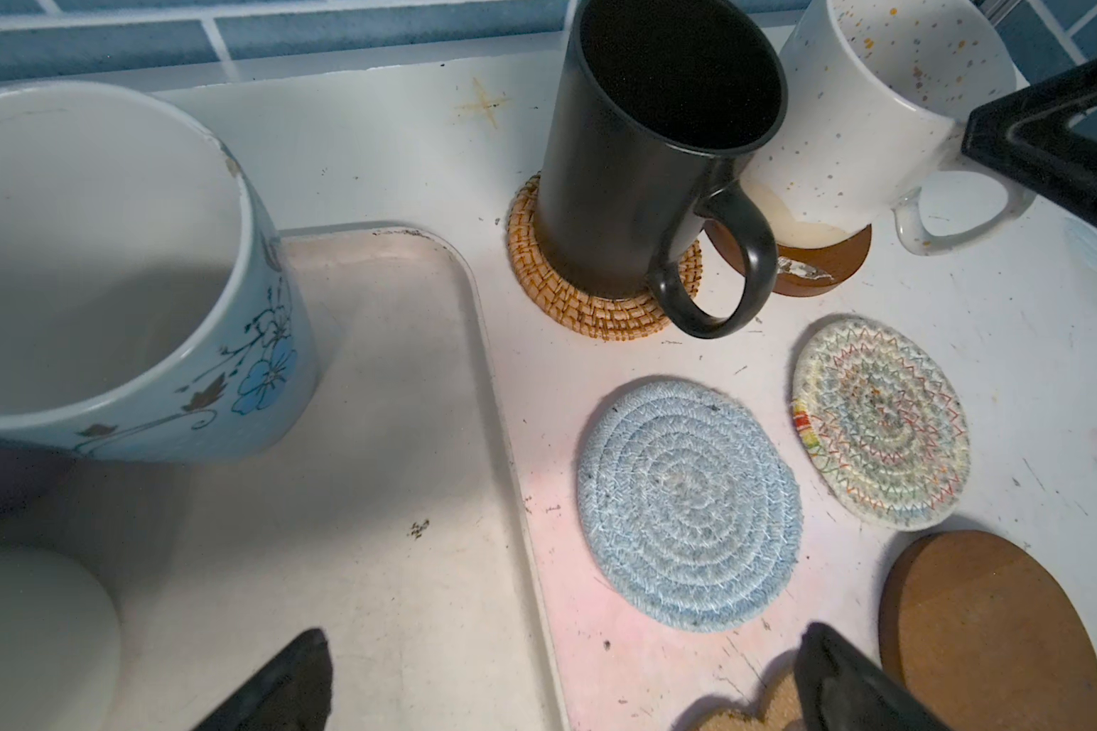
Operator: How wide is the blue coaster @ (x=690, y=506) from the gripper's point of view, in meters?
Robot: It measures about 0.104 m.
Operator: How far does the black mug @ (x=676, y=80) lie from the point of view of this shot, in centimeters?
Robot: Around 21.4 cm.
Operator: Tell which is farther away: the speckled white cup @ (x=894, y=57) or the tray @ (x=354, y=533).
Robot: Farther: the speckled white cup
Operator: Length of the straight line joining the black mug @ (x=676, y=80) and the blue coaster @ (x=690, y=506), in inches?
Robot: They're about 7.1 in apart.
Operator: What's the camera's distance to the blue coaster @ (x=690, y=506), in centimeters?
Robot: Its depth is about 22.1 cm.
